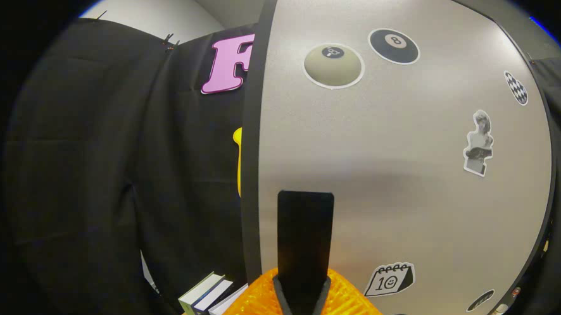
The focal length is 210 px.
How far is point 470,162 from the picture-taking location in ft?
0.367

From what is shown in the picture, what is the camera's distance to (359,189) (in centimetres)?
12.6

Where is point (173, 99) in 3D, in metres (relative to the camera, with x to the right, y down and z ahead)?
(-0.443, -0.285, 0.745)

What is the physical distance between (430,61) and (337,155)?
0.419ft

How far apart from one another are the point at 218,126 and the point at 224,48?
39.3 cm

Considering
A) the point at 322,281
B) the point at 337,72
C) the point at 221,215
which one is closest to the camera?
the point at 322,281

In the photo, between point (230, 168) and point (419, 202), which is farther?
point (230, 168)

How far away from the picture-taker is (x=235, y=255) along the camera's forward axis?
0.606 metres

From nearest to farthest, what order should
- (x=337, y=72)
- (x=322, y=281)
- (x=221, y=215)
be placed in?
(x=322, y=281)
(x=337, y=72)
(x=221, y=215)

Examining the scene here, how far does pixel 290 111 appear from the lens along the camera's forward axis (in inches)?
5.36

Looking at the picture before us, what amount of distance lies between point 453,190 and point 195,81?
860 millimetres

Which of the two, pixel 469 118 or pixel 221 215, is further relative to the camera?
pixel 221 215

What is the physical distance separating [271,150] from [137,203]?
0.849m

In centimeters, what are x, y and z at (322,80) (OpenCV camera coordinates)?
(2.7, -6.2, 13.4)

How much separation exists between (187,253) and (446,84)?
866 millimetres

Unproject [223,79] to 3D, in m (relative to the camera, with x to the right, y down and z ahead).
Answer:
(-0.209, -0.327, 0.685)

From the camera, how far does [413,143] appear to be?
0.400ft

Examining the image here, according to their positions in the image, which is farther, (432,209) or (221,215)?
(221,215)

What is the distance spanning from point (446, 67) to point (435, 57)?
0.014m

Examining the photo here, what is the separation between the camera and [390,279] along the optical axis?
11.7 cm

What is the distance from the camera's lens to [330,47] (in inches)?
5.33

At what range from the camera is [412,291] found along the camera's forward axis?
11.2 centimetres

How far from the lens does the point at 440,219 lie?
0.376 ft
